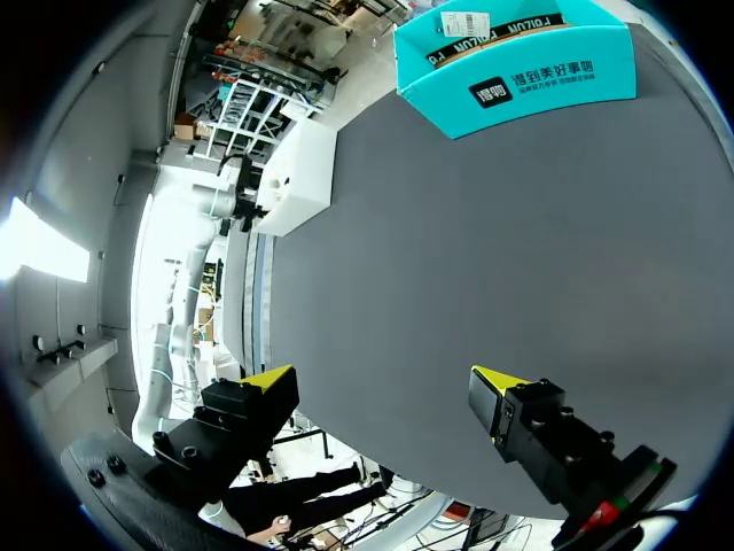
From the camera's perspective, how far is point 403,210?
472 millimetres

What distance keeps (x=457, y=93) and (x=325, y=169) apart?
49.9cm

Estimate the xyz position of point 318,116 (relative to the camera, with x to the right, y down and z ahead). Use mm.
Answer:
(-984, -2474, 2880)

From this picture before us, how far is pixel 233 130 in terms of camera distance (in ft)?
9.25

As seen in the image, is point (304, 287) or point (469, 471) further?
point (304, 287)

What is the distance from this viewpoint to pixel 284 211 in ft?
2.24

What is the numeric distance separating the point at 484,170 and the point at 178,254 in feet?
16.28

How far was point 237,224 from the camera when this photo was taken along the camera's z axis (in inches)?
76.27

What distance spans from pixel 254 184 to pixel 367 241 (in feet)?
11.93

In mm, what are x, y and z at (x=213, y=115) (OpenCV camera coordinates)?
(-2730, -2676, 2413)

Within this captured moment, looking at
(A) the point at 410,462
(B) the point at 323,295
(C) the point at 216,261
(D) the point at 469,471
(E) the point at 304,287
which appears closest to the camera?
(D) the point at 469,471

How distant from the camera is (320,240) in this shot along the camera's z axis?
698mm

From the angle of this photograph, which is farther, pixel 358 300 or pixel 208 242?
pixel 208 242

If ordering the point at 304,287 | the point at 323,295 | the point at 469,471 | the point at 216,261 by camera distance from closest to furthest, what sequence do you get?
the point at 469,471, the point at 323,295, the point at 304,287, the point at 216,261

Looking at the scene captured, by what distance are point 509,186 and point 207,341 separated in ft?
15.89

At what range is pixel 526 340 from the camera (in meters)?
0.29

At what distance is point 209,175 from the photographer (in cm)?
362.0

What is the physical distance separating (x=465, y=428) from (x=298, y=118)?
3.91 meters

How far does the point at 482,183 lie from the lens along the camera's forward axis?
352mm

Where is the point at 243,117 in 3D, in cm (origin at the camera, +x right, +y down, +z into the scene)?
(-216.4, -253.6, 258.9)

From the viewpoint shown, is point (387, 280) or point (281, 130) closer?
point (387, 280)

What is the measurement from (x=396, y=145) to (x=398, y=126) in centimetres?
5.9

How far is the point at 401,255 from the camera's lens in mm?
466
